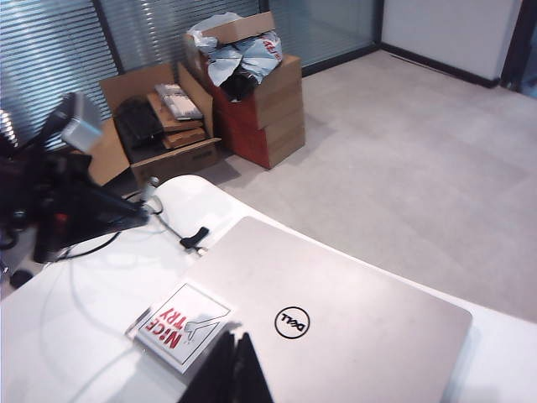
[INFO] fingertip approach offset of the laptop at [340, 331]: 21.9 cm
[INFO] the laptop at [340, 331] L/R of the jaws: right
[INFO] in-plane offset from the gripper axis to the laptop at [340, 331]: right: 7.7 cm and down: 25.7 cm
